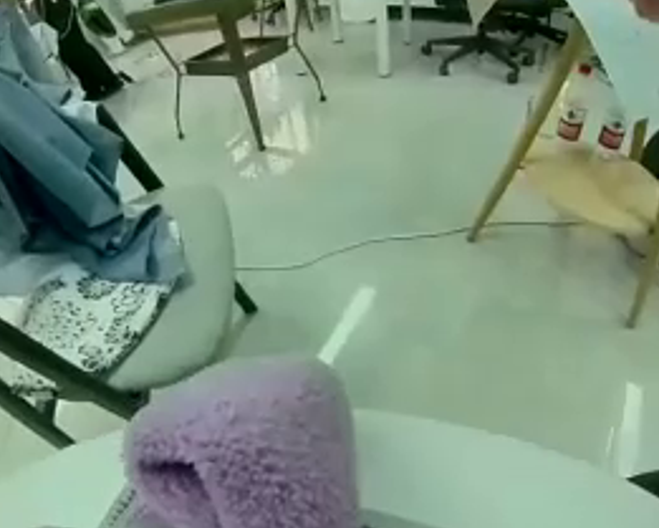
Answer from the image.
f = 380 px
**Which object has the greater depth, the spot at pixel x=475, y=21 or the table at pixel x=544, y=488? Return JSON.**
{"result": "spot at pixel x=475, y=21"}

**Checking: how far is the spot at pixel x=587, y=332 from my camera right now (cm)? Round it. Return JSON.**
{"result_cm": 90}

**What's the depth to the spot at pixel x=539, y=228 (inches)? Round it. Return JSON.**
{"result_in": 46}

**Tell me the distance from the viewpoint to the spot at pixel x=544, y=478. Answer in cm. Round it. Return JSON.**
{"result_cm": 12}

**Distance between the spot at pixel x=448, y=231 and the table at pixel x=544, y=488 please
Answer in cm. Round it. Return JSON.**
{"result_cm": 112}

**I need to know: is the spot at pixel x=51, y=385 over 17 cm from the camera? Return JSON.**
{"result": true}

